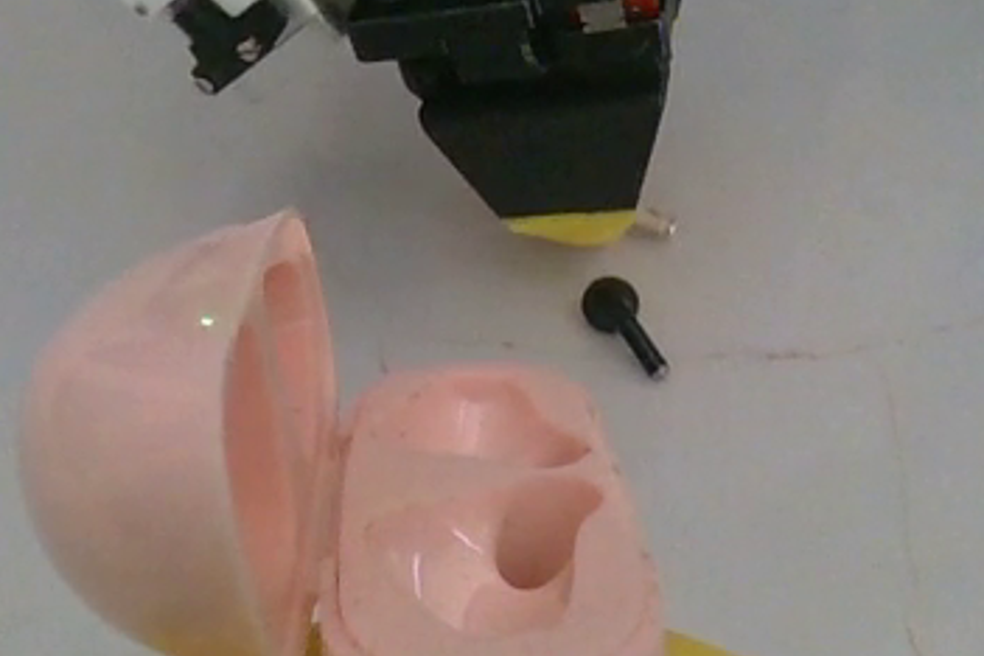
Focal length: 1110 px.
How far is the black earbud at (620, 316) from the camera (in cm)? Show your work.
Real size ≈ 3.1 cm
Edges: (589, 285), (666, 362)
Size in pixels = √((666 − 589)² + (362 − 285)²) = 109 px
Depth = focal length × real size ÷ size in pixels = 1110 × 3.1 ÷ 109 = 31.6 cm
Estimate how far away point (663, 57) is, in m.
0.247
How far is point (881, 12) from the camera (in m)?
0.386
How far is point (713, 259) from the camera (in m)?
0.321
